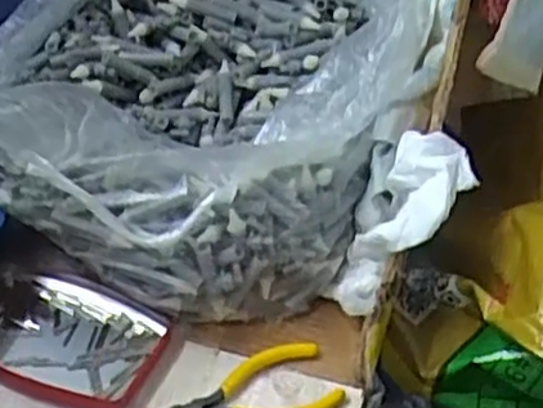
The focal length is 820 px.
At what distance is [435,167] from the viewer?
19.31 inches

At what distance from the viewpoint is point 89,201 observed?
0.444 m

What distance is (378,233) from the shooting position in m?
0.490

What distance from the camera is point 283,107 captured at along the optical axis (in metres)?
0.534

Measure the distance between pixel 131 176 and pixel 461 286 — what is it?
0.216 m

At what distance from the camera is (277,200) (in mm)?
478

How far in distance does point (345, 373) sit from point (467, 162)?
14.3 centimetres

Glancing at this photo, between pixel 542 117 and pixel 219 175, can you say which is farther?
pixel 542 117

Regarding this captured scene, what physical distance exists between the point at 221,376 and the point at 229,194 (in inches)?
4.17

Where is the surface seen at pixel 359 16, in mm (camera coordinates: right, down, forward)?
(61, -131, 585)

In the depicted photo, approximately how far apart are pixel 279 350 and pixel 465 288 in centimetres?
12.7

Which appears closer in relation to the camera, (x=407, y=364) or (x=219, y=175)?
(x=219, y=175)

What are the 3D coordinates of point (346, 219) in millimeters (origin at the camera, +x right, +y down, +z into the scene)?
(46, 10, 519)

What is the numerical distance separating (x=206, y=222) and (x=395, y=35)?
0.522ft

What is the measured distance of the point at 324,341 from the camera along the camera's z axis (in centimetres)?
49.8

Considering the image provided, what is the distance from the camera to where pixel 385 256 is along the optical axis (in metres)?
0.501

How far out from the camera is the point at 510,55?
545 millimetres

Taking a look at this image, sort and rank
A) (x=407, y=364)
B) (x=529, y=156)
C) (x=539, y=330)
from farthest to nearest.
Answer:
(x=529, y=156) > (x=407, y=364) > (x=539, y=330)

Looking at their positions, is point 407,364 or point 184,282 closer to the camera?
point 184,282

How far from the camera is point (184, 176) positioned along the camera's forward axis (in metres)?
0.459

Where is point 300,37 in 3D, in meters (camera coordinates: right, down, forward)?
(0.020, -0.116, 0.583)

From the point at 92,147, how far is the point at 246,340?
0.480 ft

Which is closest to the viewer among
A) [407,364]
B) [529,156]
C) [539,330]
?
[539,330]
